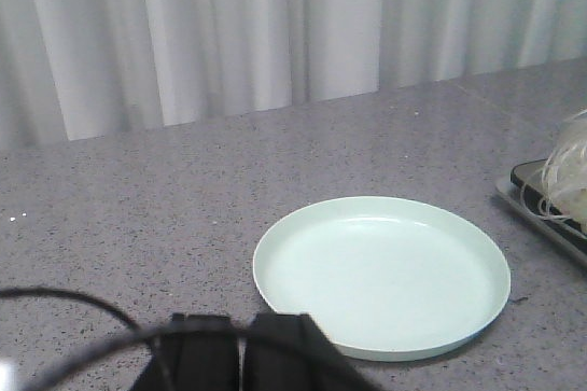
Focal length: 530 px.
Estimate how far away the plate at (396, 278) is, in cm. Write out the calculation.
Real size ~ 17.8 cm
Opposite edges: (254, 278), (509, 278)
Size in the image = 509 - 254 = 255 px
Depth = focal length * real size / size in the image = 530 * 17.8 / 255 = 37.0 cm
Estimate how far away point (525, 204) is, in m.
0.435
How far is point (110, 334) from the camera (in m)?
0.386
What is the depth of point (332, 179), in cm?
54.8
